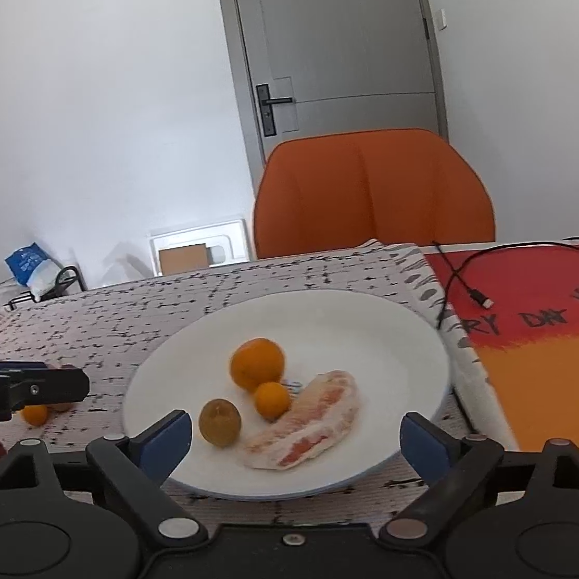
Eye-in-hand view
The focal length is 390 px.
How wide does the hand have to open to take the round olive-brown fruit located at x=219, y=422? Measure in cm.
2.5
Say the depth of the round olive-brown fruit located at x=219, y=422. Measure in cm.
21.3
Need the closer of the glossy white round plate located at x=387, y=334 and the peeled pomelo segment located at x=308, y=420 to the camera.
peeled pomelo segment
